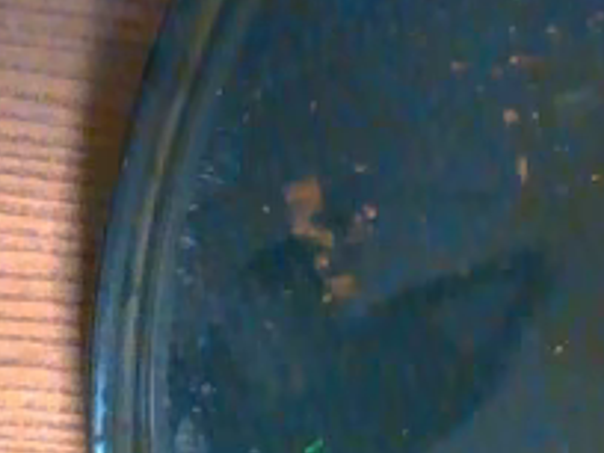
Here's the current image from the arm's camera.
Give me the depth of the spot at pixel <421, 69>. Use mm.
207

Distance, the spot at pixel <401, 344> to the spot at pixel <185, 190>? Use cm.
6.0

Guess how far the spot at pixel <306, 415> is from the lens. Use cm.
20.2

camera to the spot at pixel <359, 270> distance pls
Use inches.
8.1

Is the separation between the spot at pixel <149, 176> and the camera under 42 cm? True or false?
true

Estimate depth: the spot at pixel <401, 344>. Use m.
0.211

